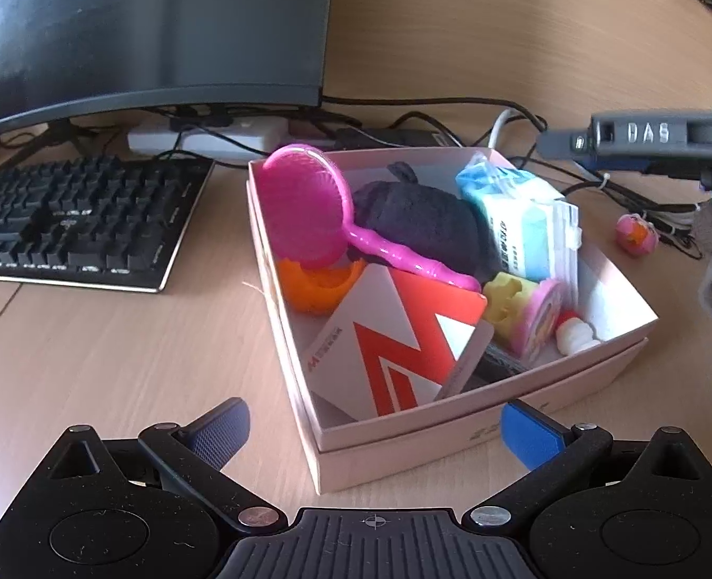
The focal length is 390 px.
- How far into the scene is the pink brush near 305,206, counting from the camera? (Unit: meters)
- 0.240 m
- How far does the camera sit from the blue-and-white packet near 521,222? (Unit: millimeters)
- 209 mm
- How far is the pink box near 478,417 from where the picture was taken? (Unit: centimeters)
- 15.3 cm
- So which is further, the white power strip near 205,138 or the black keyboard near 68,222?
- The white power strip
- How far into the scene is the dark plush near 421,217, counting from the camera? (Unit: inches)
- 9.1 in
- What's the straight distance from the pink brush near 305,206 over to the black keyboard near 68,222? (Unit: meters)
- 0.200 m
